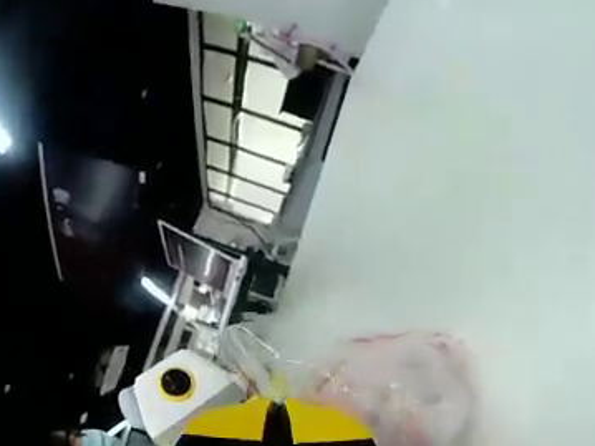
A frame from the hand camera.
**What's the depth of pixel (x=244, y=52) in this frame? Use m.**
3.761m.

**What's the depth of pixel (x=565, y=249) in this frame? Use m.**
0.100m.

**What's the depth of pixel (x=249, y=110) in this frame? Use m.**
4.502m.

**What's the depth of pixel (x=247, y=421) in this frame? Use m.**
0.086m.

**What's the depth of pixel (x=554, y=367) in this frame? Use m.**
0.085m.

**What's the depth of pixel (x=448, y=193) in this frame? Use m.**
0.216m.

